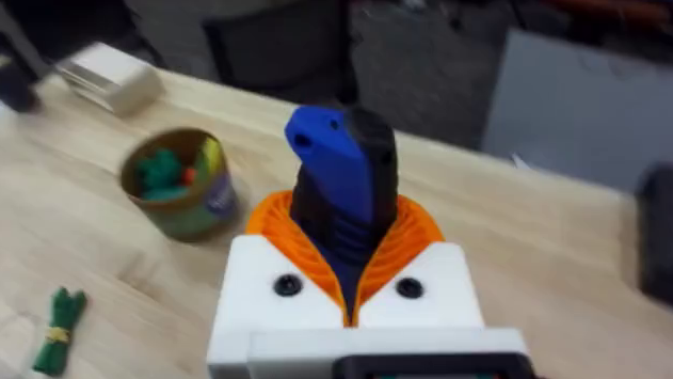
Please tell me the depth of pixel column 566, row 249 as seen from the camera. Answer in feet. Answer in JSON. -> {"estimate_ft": 1.6}
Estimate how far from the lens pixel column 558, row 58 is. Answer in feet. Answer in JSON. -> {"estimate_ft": 4.2}
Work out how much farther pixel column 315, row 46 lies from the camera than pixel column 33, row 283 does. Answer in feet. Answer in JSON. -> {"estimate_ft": 2.3}
